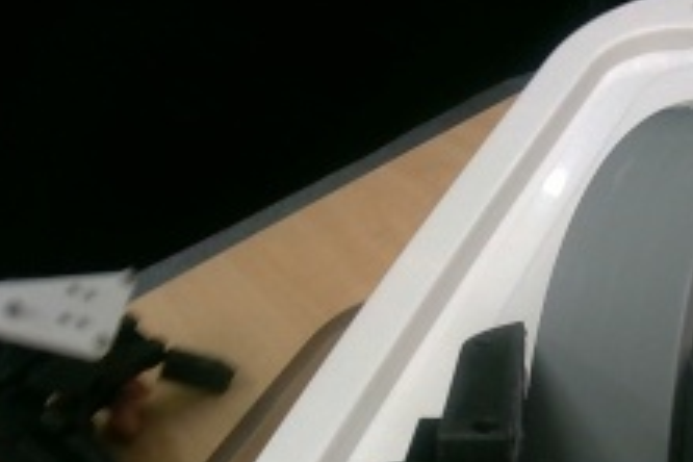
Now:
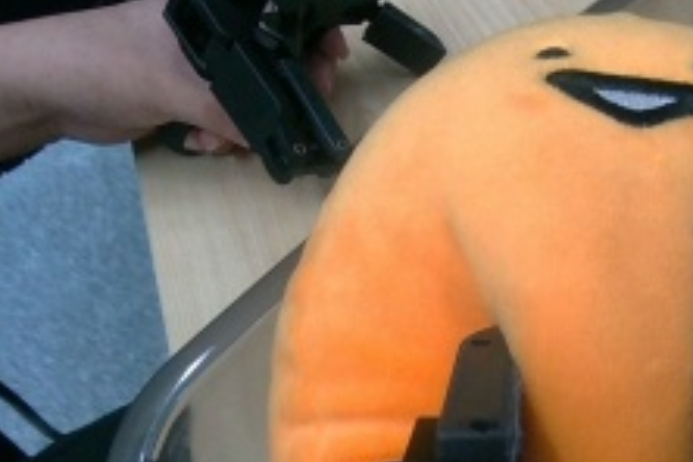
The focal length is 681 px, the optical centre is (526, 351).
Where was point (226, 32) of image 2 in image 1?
[9, 435]
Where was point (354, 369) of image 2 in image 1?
out of view
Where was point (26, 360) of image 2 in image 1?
out of view
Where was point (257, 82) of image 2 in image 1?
out of view
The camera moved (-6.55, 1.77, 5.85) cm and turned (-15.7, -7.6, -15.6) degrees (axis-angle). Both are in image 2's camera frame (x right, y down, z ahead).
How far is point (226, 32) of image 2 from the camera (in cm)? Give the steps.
In image 1: (9, 435)
Lens distortion: small
With the camera's turn undone = (9, 435) rotated by (15.7, 7.6, 15.6) degrees = (147, 127)
Shift in y = 127 − 32 = 95 px
Pixels from centre = 127 − 351 = -224 px
Depth = (focal length × move down − pixels from centre × move ahead) / shift = (681 × 1.77 − (-224) × 5.85) / 95 = (1205.37 − (-1310.4)) / 95 = 2515.77 / 95 = 26.5 cm
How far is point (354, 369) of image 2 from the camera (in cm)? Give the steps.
In image 1: out of view, so can't triangulate
Depth ≈ 11.0 cm
